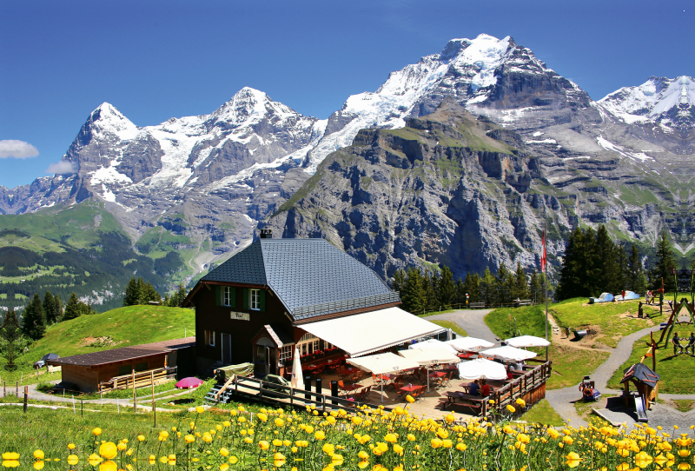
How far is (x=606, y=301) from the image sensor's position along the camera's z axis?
48312 millimetres

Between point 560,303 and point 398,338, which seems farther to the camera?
point 560,303

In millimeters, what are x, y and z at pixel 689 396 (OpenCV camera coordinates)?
(17832, 8406, 22938)

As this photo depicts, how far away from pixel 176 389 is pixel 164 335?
73.6 feet

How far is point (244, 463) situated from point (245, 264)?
27.6m

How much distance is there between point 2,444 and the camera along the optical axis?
8336mm

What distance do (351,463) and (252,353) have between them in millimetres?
25155

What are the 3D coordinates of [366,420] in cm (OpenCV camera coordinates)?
(39, 389, 927)

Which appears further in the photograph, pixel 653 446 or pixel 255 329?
pixel 255 329

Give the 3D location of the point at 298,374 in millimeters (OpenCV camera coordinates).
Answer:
(-2745, 7750, 24594)

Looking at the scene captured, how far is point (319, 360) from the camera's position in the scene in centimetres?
2977

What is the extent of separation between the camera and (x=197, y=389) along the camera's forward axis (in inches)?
1062

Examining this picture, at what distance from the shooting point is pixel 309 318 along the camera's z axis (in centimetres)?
2870

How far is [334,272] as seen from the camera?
35.1m

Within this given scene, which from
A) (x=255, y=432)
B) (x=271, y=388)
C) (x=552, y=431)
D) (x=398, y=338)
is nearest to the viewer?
(x=552, y=431)

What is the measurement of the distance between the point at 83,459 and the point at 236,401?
18.2 metres

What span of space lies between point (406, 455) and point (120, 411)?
20490 mm

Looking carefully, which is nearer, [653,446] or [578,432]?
[653,446]

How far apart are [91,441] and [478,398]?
17.6 m

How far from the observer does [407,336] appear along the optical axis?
99.9 feet

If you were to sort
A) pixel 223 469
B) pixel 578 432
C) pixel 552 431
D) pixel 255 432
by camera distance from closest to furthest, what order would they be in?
pixel 223 469, pixel 552 431, pixel 255 432, pixel 578 432

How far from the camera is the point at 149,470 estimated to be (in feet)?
21.9

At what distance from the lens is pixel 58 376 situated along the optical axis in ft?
122
